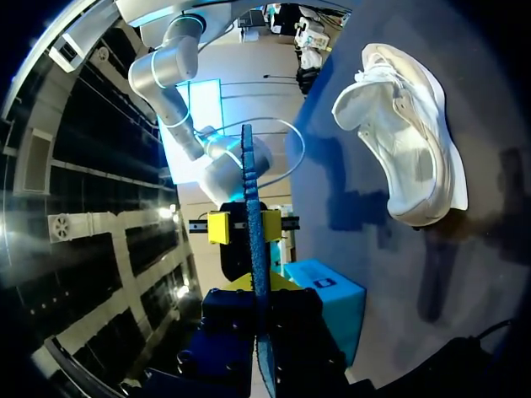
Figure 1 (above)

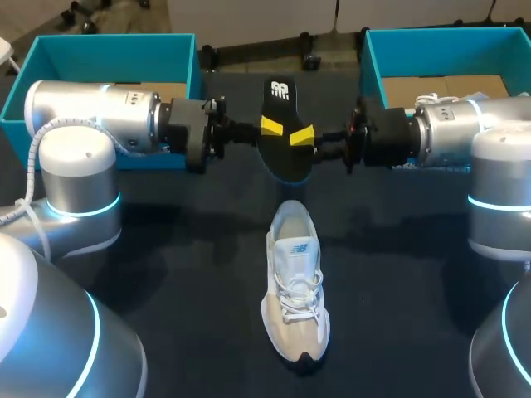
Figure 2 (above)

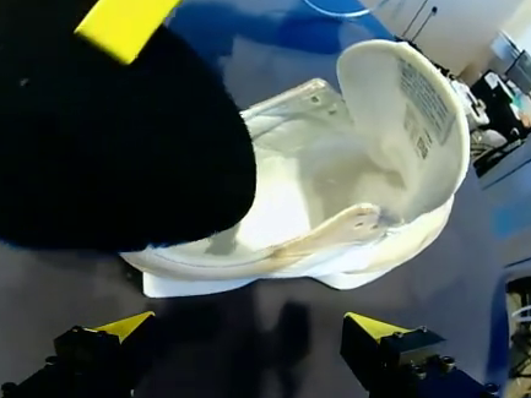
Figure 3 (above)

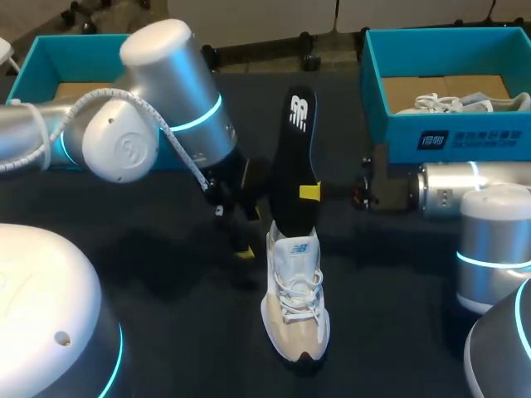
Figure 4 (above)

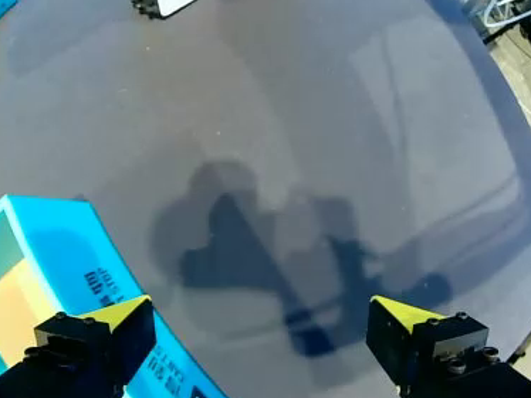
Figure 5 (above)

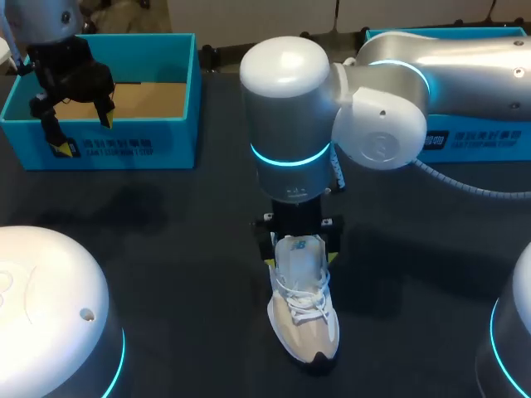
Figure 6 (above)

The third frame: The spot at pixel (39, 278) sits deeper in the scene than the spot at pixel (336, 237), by 1.7in.
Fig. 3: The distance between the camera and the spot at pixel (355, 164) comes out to 6.9in.
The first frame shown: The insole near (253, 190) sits 3.8in from the camera.
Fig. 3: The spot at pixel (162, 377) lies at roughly 5.8in from the camera.
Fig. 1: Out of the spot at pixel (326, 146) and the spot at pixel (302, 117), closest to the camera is the spot at pixel (326, 146).
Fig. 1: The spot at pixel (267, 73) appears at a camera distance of 81.6in.
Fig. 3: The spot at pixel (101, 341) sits 2.3in from the camera.
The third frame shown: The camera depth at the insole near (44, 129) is 1.6in.
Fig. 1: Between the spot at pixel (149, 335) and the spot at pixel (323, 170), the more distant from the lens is the spot at pixel (149, 335).
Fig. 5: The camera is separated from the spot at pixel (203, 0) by 12.8in.
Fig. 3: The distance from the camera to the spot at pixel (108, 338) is 2.4in.
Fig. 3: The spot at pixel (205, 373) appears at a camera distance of 6.1in.
